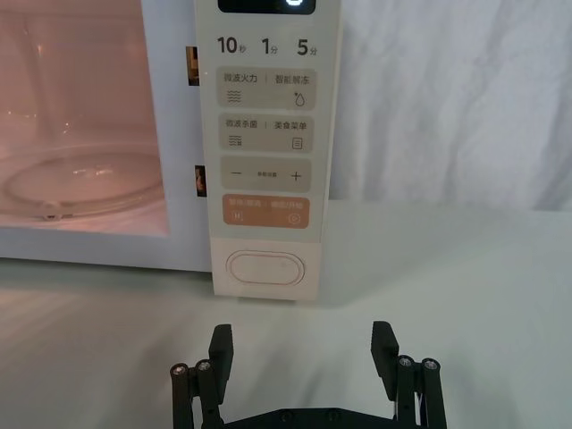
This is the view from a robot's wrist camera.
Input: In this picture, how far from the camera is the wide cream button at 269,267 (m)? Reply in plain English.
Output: Measured from the camera, the wide cream button at 269,267 is 0.259 m away.
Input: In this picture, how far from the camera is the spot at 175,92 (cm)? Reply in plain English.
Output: The z-distance from the camera to the spot at 175,92 is 21.0 cm.
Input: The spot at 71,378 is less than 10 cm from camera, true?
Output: no
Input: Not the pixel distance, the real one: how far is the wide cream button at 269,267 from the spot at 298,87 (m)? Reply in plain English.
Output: distance from the wide cream button at 269,267 to the spot at 298,87 is roughly 0.127 m
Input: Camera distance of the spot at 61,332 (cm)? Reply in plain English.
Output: The z-distance from the camera to the spot at 61,332 is 25.0 cm.
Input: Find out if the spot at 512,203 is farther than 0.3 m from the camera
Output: yes
